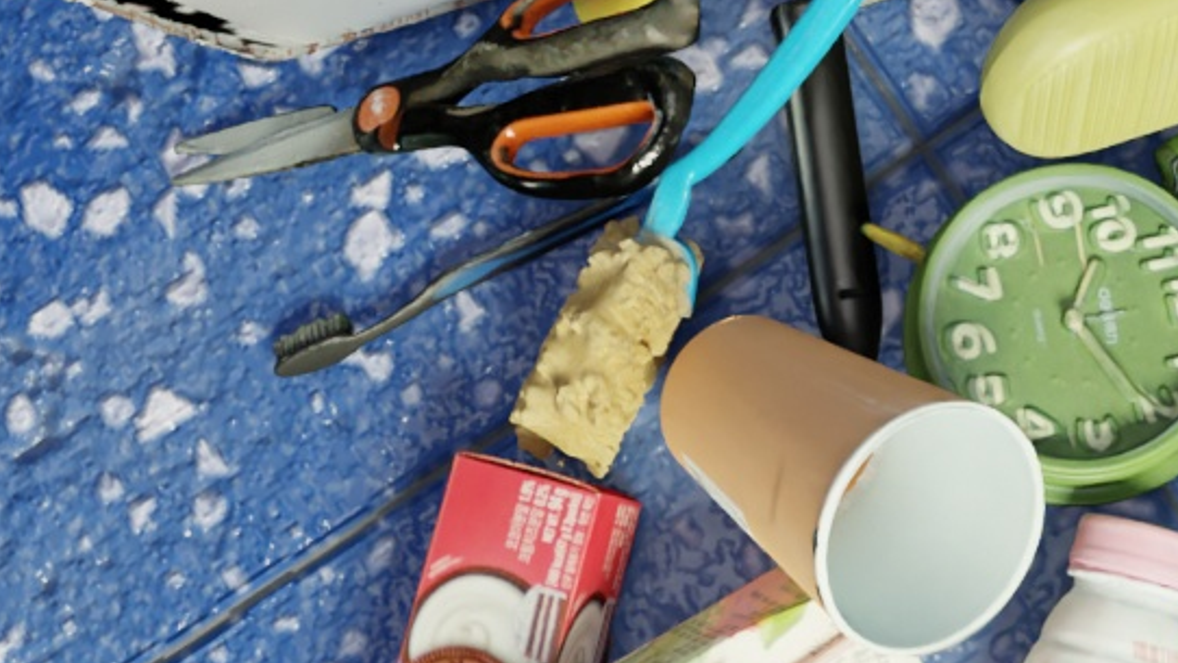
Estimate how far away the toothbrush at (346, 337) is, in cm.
72.2
